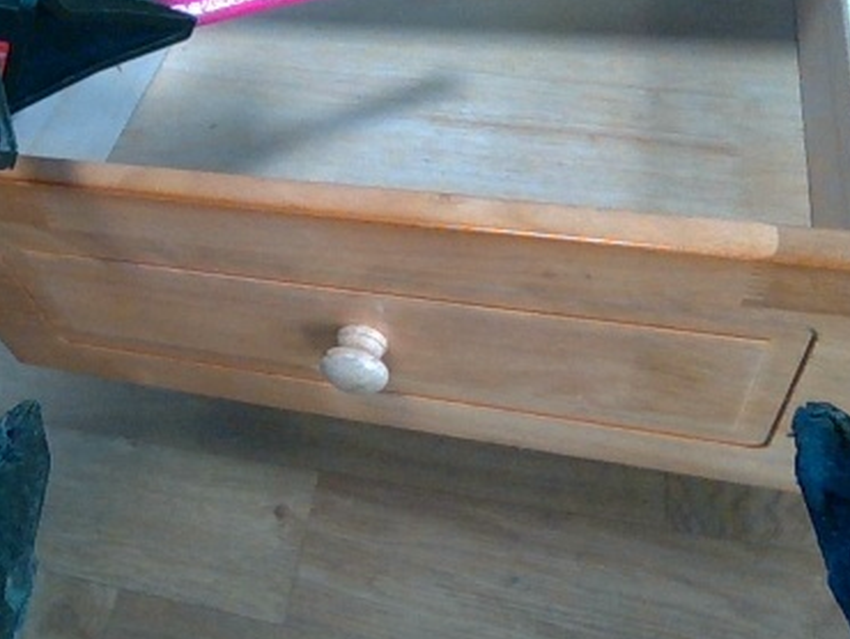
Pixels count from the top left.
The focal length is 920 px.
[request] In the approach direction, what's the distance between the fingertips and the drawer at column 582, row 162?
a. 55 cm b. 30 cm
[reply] b
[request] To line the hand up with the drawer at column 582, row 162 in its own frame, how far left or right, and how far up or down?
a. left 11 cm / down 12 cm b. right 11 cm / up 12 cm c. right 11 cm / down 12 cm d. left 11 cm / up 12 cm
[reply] c
